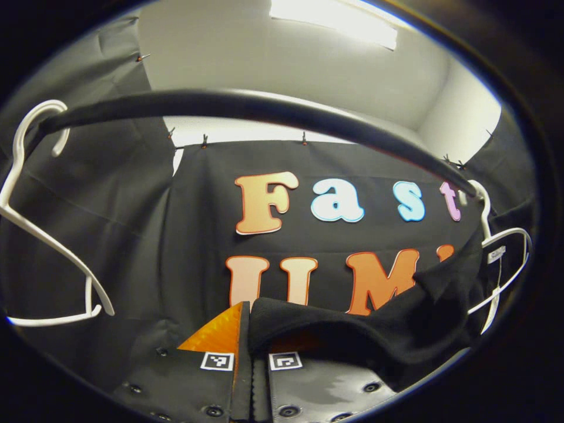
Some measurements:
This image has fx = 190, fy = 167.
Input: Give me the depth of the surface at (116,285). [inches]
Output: I'd say 14.7 inches.
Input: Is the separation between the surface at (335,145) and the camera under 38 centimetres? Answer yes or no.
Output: no
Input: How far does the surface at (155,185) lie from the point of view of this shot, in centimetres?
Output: About 65.2 centimetres from the camera.
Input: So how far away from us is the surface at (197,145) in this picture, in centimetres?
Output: Depth: 95.6 centimetres.
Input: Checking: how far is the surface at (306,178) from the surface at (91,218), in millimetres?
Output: Looks like 825 millimetres.
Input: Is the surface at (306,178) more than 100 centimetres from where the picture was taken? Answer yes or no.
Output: no
